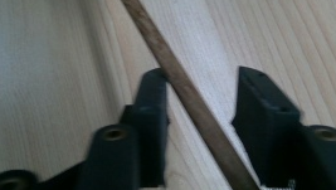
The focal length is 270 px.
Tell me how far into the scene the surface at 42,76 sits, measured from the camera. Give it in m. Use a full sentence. The camera is separated from the surface at 42,76 by 0.169 metres.
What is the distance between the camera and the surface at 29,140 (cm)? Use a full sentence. From the lens, the surface at 29,140 is about 16.2 centimetres away.
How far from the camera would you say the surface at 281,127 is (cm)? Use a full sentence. Looking through the camera, the surface at 281,127 is about 7.6 centimetres away.
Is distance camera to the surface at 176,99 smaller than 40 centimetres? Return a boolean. true
